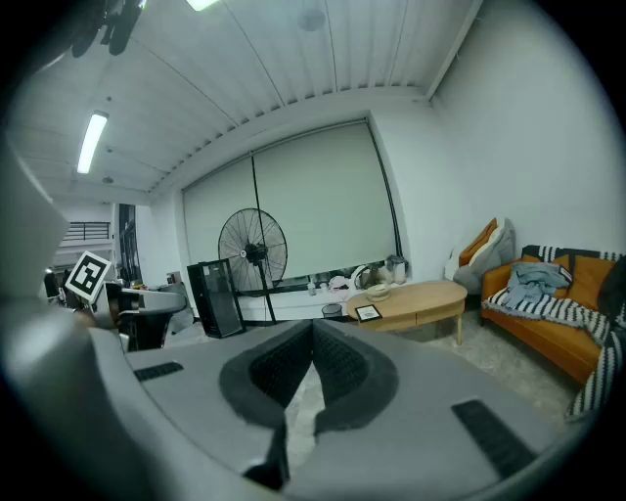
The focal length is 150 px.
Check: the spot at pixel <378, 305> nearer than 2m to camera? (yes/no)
Yes.
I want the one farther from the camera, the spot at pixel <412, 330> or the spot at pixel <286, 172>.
spot at pixel <286, 172>
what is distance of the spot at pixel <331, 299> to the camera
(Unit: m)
1.66
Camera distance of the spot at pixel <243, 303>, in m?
1.90
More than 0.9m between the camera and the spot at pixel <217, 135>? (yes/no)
Yes.
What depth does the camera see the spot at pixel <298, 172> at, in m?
1.81
